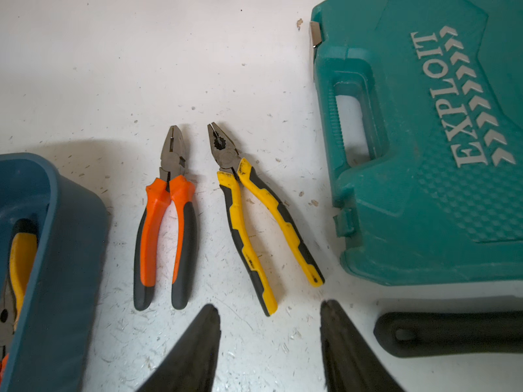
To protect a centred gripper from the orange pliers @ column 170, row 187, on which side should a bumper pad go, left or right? left
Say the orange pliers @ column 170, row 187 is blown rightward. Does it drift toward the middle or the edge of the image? the middle
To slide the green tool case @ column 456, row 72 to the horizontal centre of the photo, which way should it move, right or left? left
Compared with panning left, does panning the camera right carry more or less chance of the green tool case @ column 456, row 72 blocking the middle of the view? more
